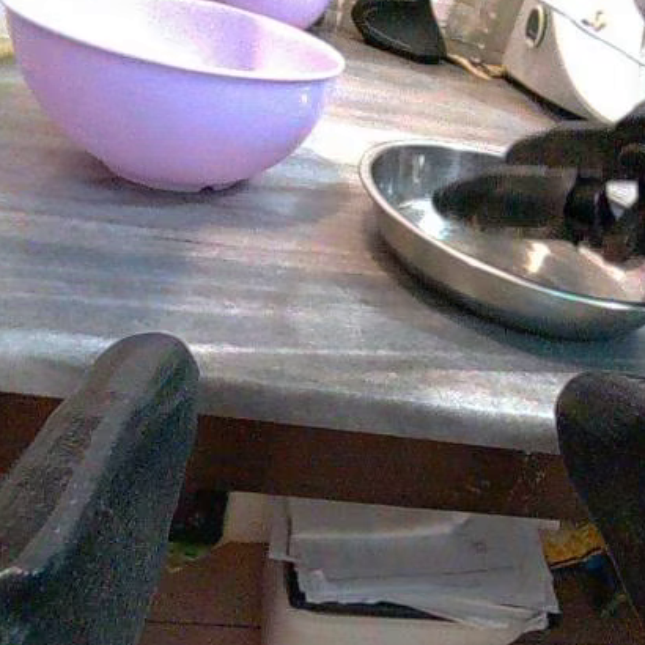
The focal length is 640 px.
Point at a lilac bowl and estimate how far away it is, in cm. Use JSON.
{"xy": [164, 84], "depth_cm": 23.1}
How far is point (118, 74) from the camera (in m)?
0.231
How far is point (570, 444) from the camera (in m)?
0.102
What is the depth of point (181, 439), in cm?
9.3
